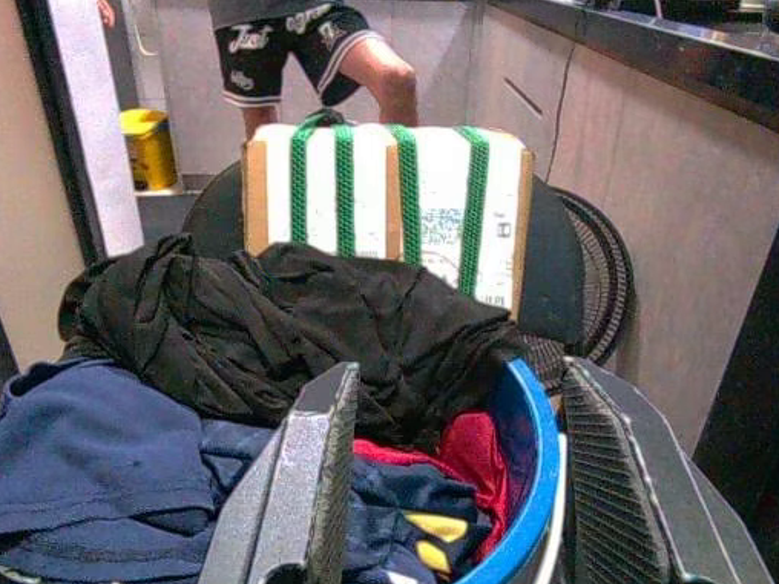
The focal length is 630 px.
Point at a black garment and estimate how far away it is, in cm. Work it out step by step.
Pixel: (233, 333)
Edges: (63, 301), (498, 369)
Size in the image = √((498 − 63)² + (369 − 301)²) = 440 px
Physical size ≈ 30.7 cm
Depth = focal length × physical size / size in the image = 630 × 30.7 / 440 = 44.0 cm
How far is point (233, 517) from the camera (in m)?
0.076
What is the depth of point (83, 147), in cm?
112.4
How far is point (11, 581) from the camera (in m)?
0.296
